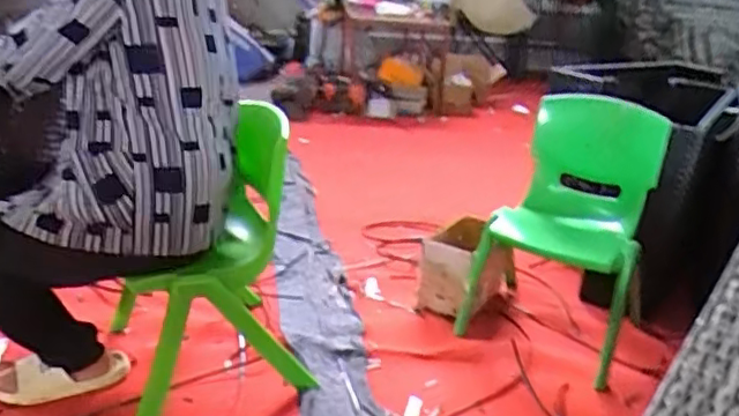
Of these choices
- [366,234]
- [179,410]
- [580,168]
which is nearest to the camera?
[179,410]

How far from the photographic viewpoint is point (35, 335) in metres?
1.210

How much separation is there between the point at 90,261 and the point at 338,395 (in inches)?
20.27

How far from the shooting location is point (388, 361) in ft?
4.808

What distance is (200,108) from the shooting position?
1.197 metres

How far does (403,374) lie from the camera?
141.7cm

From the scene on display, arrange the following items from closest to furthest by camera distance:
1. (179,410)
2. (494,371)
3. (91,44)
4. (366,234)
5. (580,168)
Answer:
(91,44)
(179,410)
(494,371)
(580,168)
(366,234)

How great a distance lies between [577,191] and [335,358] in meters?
0.667

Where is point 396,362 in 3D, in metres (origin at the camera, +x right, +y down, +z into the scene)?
(0.057, 0.322, 1.464)

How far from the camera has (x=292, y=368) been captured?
4.438 ft

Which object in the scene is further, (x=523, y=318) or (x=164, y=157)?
(x=523, y=318)

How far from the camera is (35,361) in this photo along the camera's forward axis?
4.073ft

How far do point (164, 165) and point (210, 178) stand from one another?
96 millimetres

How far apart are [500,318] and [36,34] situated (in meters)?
1.112

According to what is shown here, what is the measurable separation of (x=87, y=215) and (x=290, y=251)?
0.780m

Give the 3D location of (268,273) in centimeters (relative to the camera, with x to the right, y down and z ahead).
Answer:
(-24.9, 16.1, 172.9)

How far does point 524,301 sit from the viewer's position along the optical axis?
1.763 m

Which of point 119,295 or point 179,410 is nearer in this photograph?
point 179,410

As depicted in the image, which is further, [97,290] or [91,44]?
[97,290]

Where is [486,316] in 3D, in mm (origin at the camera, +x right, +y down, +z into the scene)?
(273, 251, 1631)

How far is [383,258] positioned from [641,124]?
2.415ft

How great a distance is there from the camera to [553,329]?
5.141 feet

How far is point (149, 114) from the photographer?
1.158 m
